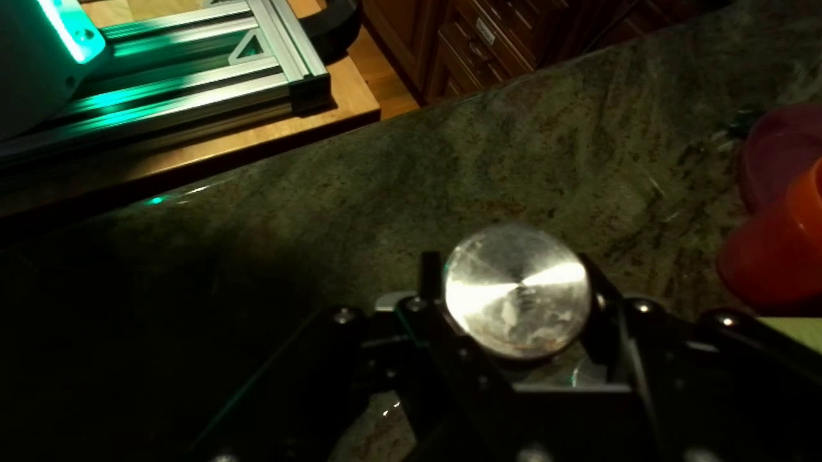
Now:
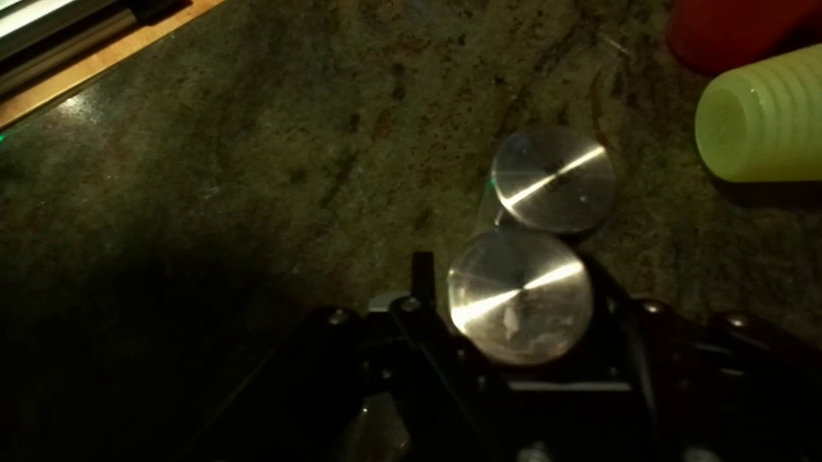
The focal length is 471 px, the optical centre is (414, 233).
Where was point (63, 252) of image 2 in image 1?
[204, 306]
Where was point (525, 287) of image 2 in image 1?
moved
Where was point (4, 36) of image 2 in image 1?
[195, 107]
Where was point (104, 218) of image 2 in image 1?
[241, 286]
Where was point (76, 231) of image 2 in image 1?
[217, 291]
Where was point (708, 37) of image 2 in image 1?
[751, 275]
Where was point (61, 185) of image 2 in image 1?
[215, 249]
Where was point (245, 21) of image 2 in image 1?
[384, 149]
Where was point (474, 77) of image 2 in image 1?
hidden
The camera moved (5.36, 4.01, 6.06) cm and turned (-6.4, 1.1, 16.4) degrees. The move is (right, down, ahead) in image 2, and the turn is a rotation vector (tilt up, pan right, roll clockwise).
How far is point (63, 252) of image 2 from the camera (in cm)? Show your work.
In image 1: (204, 306)
Lens distortion: small
Without the rotation = (204, 306) rotated by (6.4, -1.1, -16.4) degrees = (219, 311)
Disparity in x = 219 - 63 = 156 px
Pixels from centre = 219 - 414 = -195 px
Depth = (focal length * move right - pixels from centre * move ahead) / disparity = (471 * 5.36 - (-195) * 6.06) / 156 = (2524.56 - (-1181.7)) / 156 = 3706.26 / 156 = 23.8 cm
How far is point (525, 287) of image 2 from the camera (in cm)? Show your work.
In image 1: it moved, so can't triangulate
Depth: about 13.8 cm
